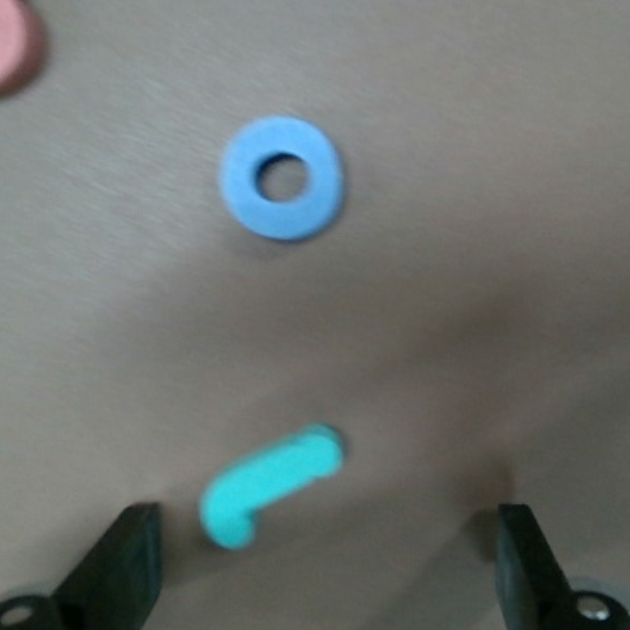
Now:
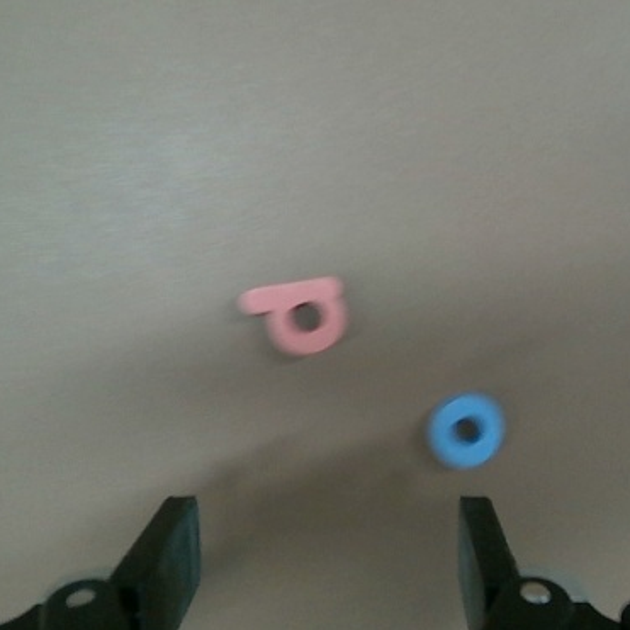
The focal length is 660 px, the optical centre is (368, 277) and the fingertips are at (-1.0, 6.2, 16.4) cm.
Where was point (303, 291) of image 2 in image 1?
out of view
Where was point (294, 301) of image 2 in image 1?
out of view
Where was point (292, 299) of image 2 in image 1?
out of view
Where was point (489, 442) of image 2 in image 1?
[321, 195]
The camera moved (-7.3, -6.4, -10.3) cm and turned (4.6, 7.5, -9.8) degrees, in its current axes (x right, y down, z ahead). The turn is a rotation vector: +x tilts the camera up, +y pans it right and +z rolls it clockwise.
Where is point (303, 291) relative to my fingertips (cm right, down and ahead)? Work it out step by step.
In image 1: out of view, so can't triangulate
Depth by eye ~ 22.1 cm
Right of the camera = (x - centre x) * depth / focal length = (303 - 368) * 22.1 / 660 = -2.2 cm
Down from the camera = (y - centre y) * depth / focal length = (291 - 277) * 22.1 / 660 = 0.5 cm
Offset = (right, down, depth) - fingertips = (-2.2, 0.5, 22.1) - (-1.0, 6.2, 16.4) = (-1.2, -5.7, 5.7) cm
Is that point where the fingertips would close? no
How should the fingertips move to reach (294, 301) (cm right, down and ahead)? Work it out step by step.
In image 1: out of view, so can't triangulate
Depth by eye ~ 22.0 cm
Right of the camera = (x - centre x) * depth / focal length = (294 - 368) * 22.0 / 660 = -2.5 cm
Down from the camera = (y - centre y) * depth / focal length = (301 - 277) * 22.0 / 660 = 0.8 cm
Offset = (right, down, depth) - fingertips = (-2.5, 0.8, 22.0) - (-1.0, 6.2, 16.4) = (-1.5, -5.4, 5.6) cm
Is that point where the fingertips would close? no
